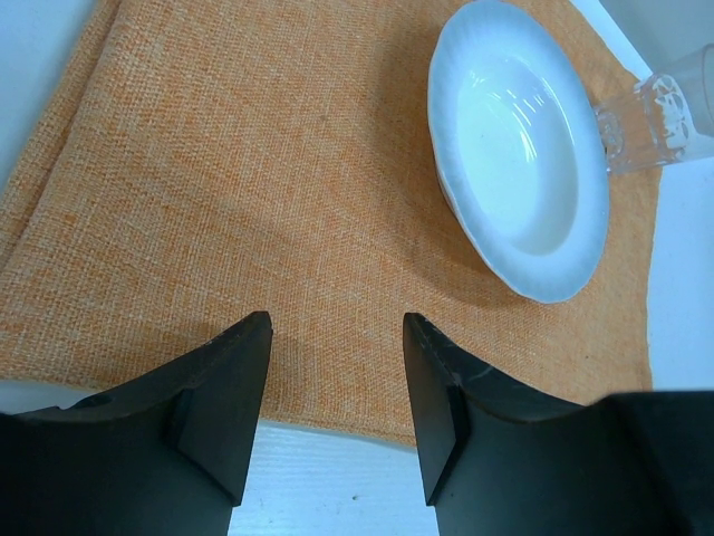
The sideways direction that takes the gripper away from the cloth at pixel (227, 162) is right.
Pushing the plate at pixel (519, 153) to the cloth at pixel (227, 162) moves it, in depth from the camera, closer
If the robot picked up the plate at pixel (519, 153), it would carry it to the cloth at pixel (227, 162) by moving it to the left in the frame.
